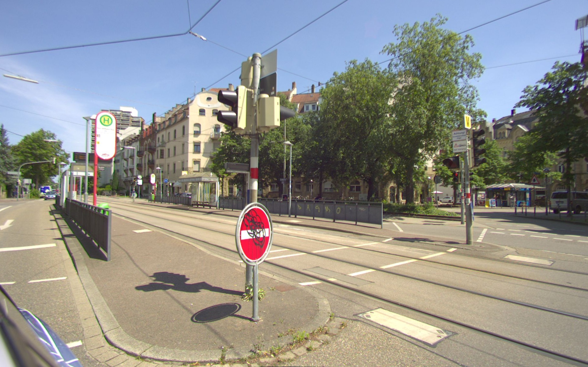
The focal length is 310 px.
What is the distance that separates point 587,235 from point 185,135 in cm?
5723

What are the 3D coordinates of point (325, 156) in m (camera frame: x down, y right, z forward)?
(-2.22, 3.13, 26.48)

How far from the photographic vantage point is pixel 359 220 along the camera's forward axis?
13140 millimetres

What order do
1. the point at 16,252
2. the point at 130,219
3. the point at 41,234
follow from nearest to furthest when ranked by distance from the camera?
the point at 16,252
the point at 41,234
the point at 130,219

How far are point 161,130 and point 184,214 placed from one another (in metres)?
54.5

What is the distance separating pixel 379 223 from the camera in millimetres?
12202

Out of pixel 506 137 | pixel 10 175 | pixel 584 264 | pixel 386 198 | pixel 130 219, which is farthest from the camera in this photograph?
pixel 506 137

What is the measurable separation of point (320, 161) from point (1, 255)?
2138 centimetres

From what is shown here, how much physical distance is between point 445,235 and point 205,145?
50657mm

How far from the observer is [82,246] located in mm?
8658

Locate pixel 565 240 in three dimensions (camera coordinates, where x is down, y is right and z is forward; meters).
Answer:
(2.21, 10.80, 11.97)

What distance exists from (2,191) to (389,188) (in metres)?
61.0

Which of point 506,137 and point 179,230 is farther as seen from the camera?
point 506,137

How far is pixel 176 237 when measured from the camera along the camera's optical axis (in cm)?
1170

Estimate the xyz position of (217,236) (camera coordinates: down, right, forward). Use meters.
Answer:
(2.07, -2.81, 12.03)

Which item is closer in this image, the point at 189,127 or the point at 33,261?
the point at 33,261

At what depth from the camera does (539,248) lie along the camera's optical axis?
31.1ft

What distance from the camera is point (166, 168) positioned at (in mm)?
67492

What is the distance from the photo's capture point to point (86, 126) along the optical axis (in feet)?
36.6

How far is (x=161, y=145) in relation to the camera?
232 feet

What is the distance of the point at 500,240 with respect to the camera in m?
11.5

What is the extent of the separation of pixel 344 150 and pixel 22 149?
74.8 m

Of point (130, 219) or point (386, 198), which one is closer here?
point (130, 219)
